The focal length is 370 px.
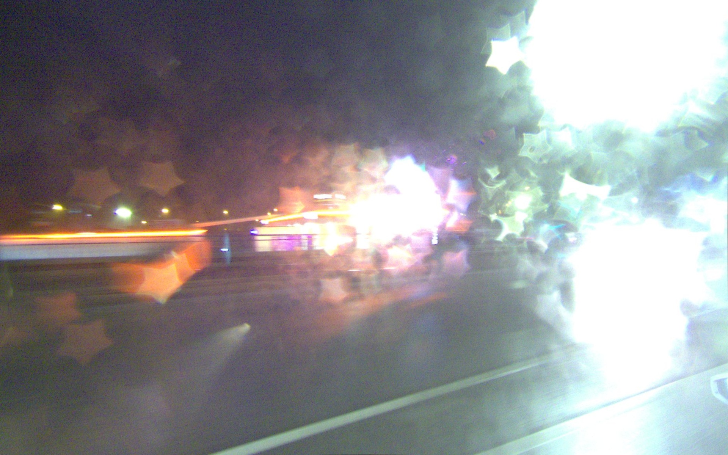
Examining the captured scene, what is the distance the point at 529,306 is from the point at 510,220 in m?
55.0

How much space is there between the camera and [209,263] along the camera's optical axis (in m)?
7.79

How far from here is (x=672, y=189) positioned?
96.0 ft

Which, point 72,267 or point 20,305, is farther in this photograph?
point 72,267

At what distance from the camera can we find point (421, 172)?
13.5 meters

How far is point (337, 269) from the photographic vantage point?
11.4 meters

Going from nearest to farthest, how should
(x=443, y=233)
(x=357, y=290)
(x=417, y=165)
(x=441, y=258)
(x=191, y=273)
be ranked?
(x=357, y=290), (x=191, y=273), (x=417, y=165), (x=441, y=258), (x=443, y=233)

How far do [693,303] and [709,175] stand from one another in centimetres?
2685

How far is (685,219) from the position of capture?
51.5 metres

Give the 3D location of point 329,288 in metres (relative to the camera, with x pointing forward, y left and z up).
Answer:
(8.63, 0.87, -1.29)

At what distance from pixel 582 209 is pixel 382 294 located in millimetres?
62284

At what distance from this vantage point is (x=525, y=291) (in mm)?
8853

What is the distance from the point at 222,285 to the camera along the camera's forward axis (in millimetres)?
7751

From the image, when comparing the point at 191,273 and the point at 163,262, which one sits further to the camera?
the point at 191,273

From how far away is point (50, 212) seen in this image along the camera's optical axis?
27635mm

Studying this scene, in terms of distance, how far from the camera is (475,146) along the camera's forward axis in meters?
14.2

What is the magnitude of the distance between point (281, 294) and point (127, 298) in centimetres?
275

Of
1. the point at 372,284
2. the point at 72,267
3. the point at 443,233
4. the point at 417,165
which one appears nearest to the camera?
the point at 72,267

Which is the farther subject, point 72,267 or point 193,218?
point 193,218

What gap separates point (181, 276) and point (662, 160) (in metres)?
23.6

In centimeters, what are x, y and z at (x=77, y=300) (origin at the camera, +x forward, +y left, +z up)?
(626, 486, -113)

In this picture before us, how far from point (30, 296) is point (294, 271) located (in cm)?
576

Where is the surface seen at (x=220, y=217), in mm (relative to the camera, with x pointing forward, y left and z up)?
(35409, 13869, 1173)
